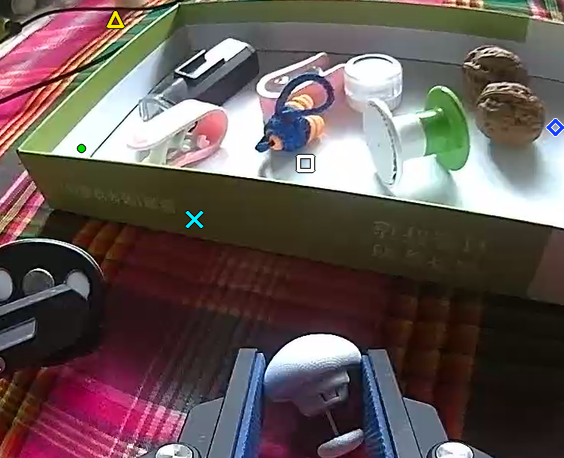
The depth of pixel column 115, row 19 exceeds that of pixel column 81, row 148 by 16cm.
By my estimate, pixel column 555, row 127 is 19cm from the camera.
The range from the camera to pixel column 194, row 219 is 17cm.
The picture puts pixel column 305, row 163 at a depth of 20cm.
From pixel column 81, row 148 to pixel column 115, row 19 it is 22cm.
